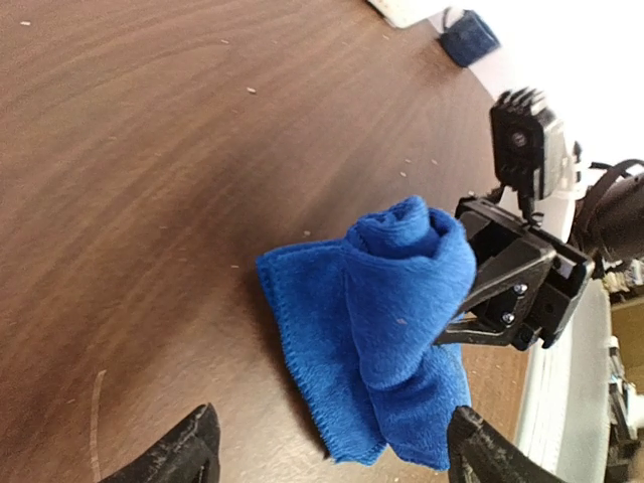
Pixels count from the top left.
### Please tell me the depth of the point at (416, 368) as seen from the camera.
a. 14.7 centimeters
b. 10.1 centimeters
a

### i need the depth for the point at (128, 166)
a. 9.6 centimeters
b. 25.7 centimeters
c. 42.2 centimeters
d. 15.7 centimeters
d

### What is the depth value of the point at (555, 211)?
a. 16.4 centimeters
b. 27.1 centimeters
a

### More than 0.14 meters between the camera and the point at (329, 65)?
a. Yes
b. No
a

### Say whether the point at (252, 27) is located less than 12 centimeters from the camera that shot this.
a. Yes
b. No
b

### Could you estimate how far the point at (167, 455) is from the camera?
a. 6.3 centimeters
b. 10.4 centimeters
a

